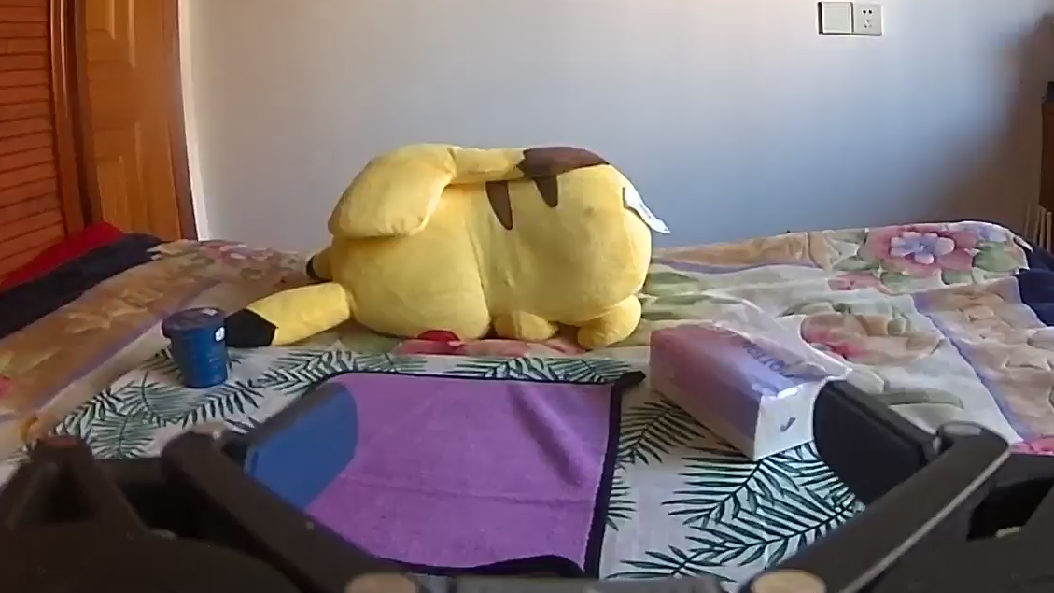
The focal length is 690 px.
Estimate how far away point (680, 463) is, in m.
0.467
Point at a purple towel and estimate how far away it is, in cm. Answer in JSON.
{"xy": [432, 471], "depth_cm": 45.3}
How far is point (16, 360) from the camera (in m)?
0.559
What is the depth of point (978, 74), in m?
1.570
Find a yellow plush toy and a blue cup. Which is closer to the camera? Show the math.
Yellow plush toy: at (520, 243), depth: about 74.9 cm
Blue cup: at (199, 331), depth: about 56.4 cm
Depths: 56.4 < 74.9
Answer: blue cup
